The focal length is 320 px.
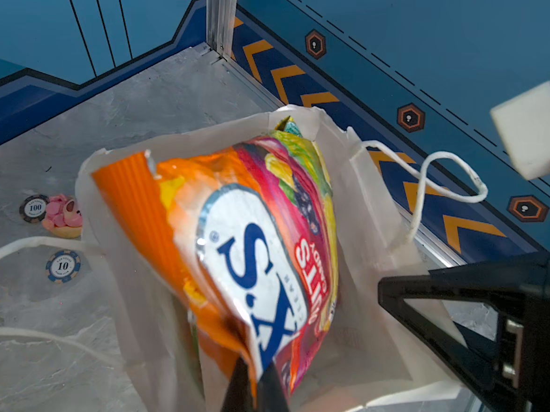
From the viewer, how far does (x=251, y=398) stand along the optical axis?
0.076m

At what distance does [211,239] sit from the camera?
0.080 metres

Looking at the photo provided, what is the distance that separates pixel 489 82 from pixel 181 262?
0.468 m

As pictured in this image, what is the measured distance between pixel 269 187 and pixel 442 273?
0.403ft

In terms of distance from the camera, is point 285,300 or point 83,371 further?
point 83,371

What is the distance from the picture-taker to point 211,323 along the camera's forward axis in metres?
0.081

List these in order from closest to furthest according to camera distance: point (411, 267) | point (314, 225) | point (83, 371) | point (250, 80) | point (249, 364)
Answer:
point (249, 364) < point (314, 225) < point (411, 267) < point (83, 371) < point (250, 80)

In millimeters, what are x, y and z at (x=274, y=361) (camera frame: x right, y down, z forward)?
(-1, 41, 90)

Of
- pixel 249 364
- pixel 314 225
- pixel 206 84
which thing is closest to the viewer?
pixel 249 364

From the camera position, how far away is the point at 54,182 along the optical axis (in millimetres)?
441

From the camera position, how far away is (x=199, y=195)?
0.266 ft

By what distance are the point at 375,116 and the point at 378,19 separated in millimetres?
143

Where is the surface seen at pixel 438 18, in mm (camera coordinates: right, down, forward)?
(203, -221, 402)

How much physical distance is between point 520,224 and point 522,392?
0.431 meters

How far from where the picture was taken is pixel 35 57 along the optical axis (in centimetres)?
42.6

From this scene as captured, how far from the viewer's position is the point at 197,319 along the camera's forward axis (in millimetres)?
81

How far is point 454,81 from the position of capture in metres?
0.434

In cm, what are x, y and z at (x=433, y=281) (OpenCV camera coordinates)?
(8.1, 3.6, 17.1)

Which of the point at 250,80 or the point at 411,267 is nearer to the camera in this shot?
the point at 411,267

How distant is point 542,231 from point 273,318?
53.4 centimetres

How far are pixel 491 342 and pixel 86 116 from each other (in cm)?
57.5

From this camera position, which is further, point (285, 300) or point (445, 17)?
point (445, 17)

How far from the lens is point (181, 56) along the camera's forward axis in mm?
605
